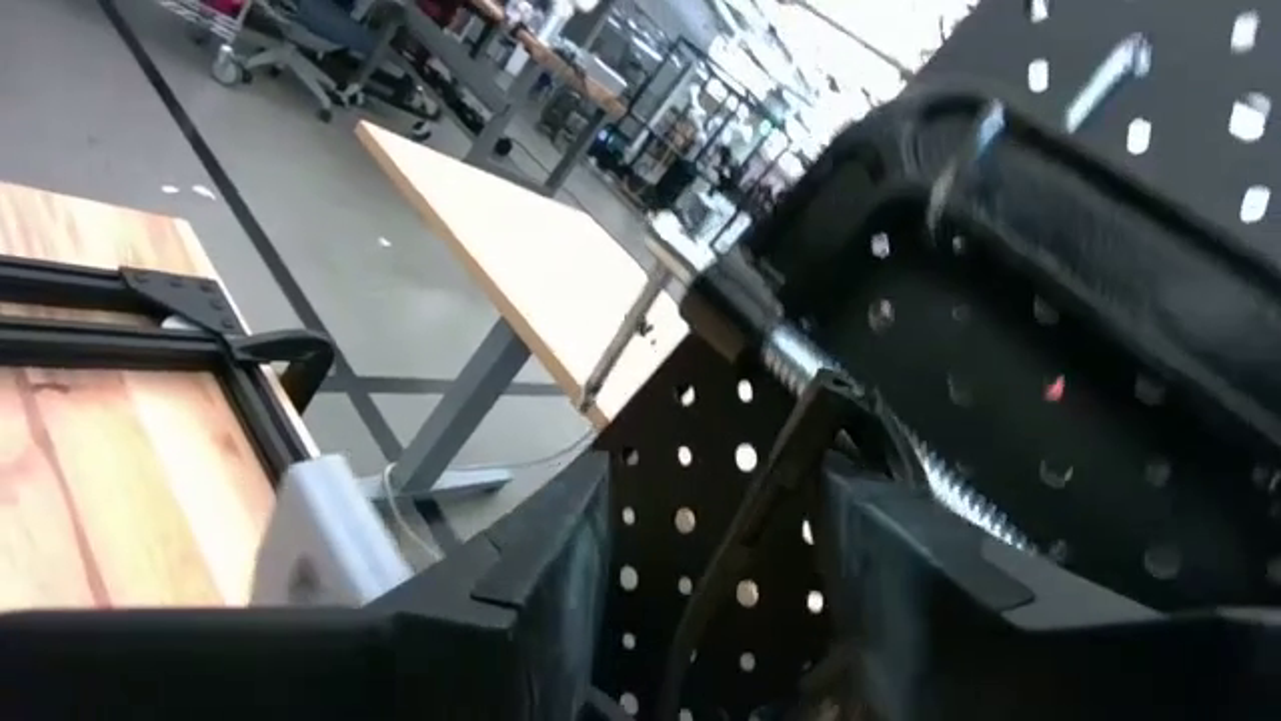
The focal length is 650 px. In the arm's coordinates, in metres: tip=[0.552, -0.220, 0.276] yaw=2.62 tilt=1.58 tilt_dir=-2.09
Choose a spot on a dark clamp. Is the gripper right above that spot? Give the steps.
Dark clamp: pixel (881, 429)
Going straight down, the gripper lands: below the picture
Error right in the picture ≈ 0.036 m
Error up in the picture ≈ 0.028 m
Picture right, in the arm's axes = (cos(yaw), sin(yaw)) = (cos(2.62), sin(2.62)) = (-0.867, 0.498)
Picture up, in the arm's axes = (-sin(yaw), cos(yaw)) = (-0.498, -0.867)
Move = error right × picture right + error up × picture up = 0.036 × (-0.867, 0.498) + 0.028 × (-0.498, -0.867) = (-0.045, -0.006) m
New position = tip + move = (0.552, -0.220) + (-0.045, -0.006) = (0.507, -0.226) m
Length of the move = √((-0.045)² + (-0.006)²) = 0.045 m
Lined up (within 0.02 m)? 0.045 ≥ 0.02, so no
